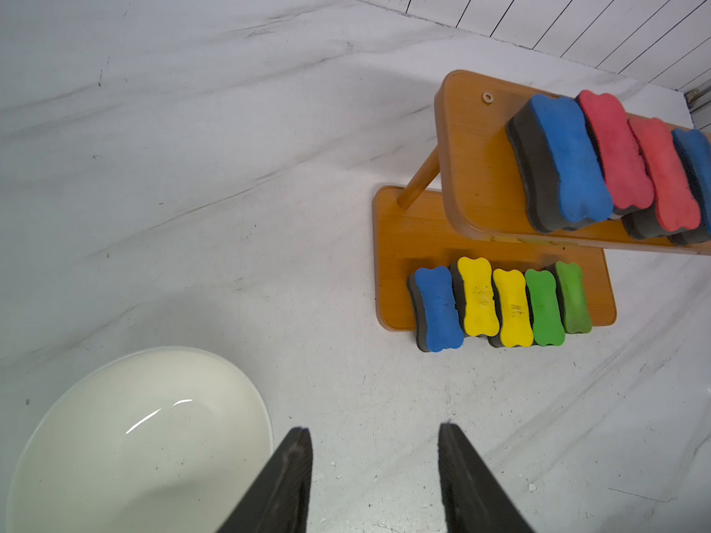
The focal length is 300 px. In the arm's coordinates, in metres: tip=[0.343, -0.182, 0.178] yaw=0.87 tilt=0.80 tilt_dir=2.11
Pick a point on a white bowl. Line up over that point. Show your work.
White bowl: pixel (149, 450)
Spot straight below the gripper: (304, 388)
Offset right in the image ≈ -0.104 m
Offset up in the image ≈ -0.034 m
Image right, in the arm's axes = (cos(yaw), sin(yaw)) = (cos(0.87), sin(0.87)) = (0.645, 0.764)
Image up, in the arm's axes = (-sin(yaw), cos(yaw)) = (-0.764, 0.645)
Move = offset right × image right + offset up × image up = -0.104 × (0.645, 0.764) + (-0.034) × (-0.764, 0.645) = (-0.041, -0.101) m
Target = tip + move = (0.343, -0.182) + (-0.041, -0.101) = (0.302, -0.283) m
Distance to move = √((-0.041)² + (-0.101)²) = 0.109 m
Lined up already (within 0.02 m)? 0.109 ≥ 0.02, so no
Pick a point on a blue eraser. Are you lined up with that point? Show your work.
Blue eraser: pixel (439, 332)
Spot straight below the gripper: (304, 388)
Offset right in the image ≈ 0.107 m
Offset up in the image ≈ 0.043 m
Image right, in the arm's axes = (cos(yaw), sin(yaw)) = (cos(0.87), sin(0.87)) = (0.645, 0.764)
Image up, in the arm's axes = (-sin(yaw), cos(yaw)) = (-0.764, 0.645)
Move = offset right × image right + offset up × image up = 0.107 × (0.645, 0.764) + 0.043 × (-0.764, 0.645) = (0.036, 0.109) m
Target = tip + move = (0.343, -0.182) + (0.036, 0.109) = (0.379, -0.073) m
Distance to move = √(0.036² + 0.109²) = 0.115 m
Lined up (within 0.02 m)? 0.115 ≥ 0.02, so no
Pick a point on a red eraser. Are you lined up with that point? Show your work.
Red eraser: pixel (629, 184)
Spot straight below the gripper: (304, 388)
Offset right in the image ≈ 0.153 m
Offset up in the image ≈ 0.111 m
Image right, in the arm's axes = (cos(yaw), sin(yaw)) = (cos(0.87), sin(0.87)) = (0.645, 0.764)
Image up, in the arm's axes = (-sin(yaw), cos(yaw)) = (-0.764, 0.645)
Move = offset right × image right + offset up × image up = 0.153 × (0.645, 0.764) + 0.111 × (-0.764, 0.645) = (0.014, 0.188) m
Target = tip + move = (0.343, -0.182) + (0.014, 0.188) = (0.357, 0.006) m
Distance to move = √(0.014² + 0.188²) = 0.189 m
Lined up (within 0.02 m)? 0.189 ≥ 0.02, so no
